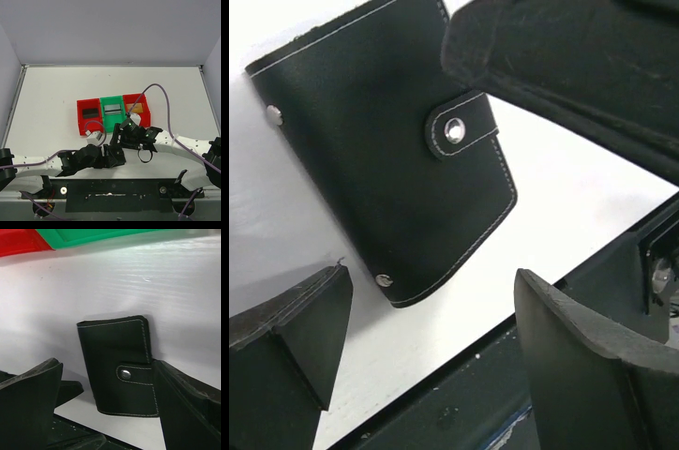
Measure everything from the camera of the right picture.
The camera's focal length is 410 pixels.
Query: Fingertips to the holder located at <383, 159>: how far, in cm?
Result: approximately 5 centimeters
